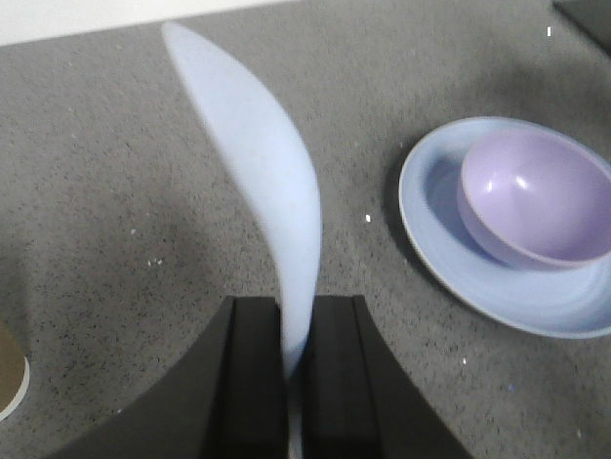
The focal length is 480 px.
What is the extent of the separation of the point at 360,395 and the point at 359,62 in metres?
0.526

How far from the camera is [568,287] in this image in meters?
0.419

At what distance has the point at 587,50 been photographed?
62.0 centimetres

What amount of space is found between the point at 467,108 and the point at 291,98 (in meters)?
0.194

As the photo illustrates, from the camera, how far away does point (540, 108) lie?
0.547 metres

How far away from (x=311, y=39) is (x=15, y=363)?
0.453m

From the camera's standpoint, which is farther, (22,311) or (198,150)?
(198,150)

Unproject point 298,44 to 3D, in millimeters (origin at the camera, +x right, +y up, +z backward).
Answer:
(-9, 220, -565)

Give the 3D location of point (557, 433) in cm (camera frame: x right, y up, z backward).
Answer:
(18.2, -14.6, -36.1)

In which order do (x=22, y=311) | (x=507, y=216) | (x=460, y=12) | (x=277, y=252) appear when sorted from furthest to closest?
(x=460, y=12) → (x=507, y=216) → (x=22, y=311) → (x=277, y=252)

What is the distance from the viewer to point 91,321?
0.364 metres

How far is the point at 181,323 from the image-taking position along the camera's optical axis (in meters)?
0.370

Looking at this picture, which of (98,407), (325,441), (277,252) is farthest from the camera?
(98,407)

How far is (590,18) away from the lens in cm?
65.3

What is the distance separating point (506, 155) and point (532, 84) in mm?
179

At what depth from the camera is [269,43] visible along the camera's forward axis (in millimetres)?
560

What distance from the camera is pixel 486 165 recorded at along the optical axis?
1.454 ft

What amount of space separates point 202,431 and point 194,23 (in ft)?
1.912

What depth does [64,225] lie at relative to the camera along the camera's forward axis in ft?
1.323

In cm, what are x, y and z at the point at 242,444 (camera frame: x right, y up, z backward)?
(-1.0, -3.3, -7.6)

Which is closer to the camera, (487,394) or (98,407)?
(98,407)

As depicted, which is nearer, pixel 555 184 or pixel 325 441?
pixel 325 441

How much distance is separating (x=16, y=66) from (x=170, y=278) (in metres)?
0.307
